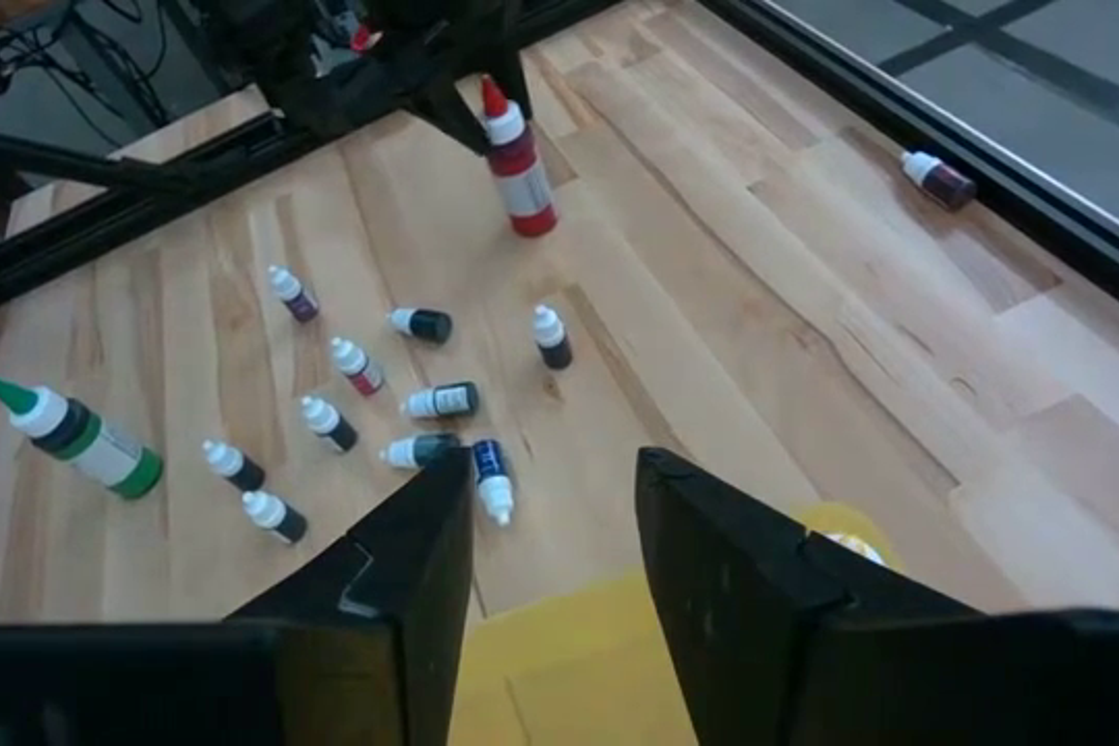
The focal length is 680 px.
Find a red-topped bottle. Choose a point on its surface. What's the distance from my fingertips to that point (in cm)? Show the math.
Where the fingertips would meet: pixel (569, 483), depth ≈ 10.9 cm
Red-topped bottle: pixel (514, 158), depth ≈ 43.3 cm
Forward = object depth − fingertip depth = 43.3 − 10.9 = 32.4 cm
Right of the fingertips ≈ -0.4 cm
Down from the fingertips ≈ -15.3 cm
Total distance = √(forward² + right² + down²) = √(32.4² + (-0.4)² + (-15.3)²) = 35.8 cm
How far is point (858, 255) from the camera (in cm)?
39.8
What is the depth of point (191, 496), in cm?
43.9
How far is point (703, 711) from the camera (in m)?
0.09
